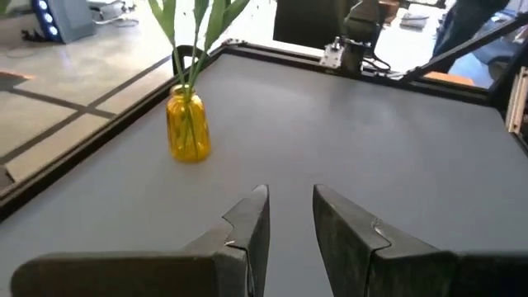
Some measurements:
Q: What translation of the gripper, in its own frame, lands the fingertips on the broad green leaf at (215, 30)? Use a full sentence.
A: The hand-frame displacement from the fingertips to the broad green leaf at (215, 30) is 0.069 metres left, 0.081 metres up and 0.236 metres forward.
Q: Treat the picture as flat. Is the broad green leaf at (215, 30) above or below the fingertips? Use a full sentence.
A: The broad green leaf at (215, 30) appears above the fingertips in the picture.
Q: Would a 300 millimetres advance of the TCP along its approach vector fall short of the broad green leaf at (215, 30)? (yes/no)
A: No.
